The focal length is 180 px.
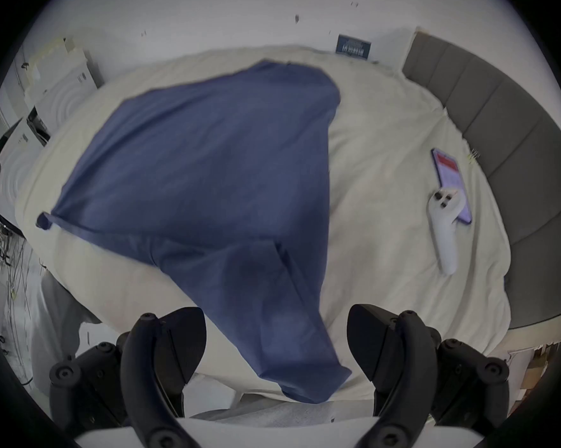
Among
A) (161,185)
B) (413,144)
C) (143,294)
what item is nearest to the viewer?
(143,294)

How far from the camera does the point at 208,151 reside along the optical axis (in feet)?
0.82

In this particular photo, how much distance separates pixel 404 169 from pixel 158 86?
0.70m

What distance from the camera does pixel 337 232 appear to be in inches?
7.87

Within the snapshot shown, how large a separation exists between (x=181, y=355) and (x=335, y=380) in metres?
0.15

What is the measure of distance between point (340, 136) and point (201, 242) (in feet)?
0.86

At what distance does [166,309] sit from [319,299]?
0.546 feet

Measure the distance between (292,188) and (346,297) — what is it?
0.463 ft

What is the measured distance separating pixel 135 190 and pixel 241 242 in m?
0.20

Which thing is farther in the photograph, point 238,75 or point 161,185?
point 238,75

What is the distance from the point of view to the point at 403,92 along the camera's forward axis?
377mm

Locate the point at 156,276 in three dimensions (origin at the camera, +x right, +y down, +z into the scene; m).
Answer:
(-0.144, 0.062, 0.173)

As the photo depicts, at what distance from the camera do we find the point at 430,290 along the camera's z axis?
17.1 centimetres

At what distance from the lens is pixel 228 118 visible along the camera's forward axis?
0.926 ft

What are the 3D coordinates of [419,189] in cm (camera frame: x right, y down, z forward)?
(22.4, -5.6, 23.2)

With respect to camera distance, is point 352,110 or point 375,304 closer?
point 375,304

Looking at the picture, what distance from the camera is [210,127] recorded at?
0.27 m

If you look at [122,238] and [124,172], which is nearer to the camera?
[122,238]

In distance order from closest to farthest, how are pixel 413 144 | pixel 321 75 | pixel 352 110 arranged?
1. pixel 413 144
2. pixel 352 110
3. pixel 321 75

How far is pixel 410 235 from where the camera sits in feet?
0.66

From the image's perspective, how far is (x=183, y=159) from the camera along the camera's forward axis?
9.60 inches

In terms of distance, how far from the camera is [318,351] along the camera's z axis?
0.468ft

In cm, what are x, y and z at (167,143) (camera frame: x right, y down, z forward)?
(-19.9, -14.3, 26.0)
